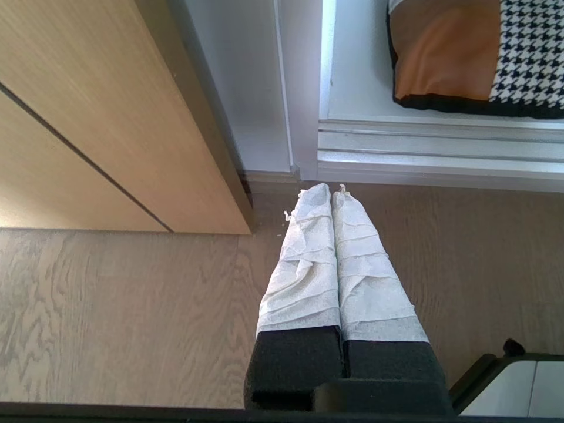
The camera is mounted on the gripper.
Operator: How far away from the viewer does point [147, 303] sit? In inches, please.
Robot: 28.3
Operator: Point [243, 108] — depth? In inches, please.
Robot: 21.4
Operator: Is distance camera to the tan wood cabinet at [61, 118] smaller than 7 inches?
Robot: No.
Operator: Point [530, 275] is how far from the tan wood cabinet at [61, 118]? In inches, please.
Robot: 31.2
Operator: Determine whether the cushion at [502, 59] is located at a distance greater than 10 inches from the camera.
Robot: Yes.
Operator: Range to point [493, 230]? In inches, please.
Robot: 29.3
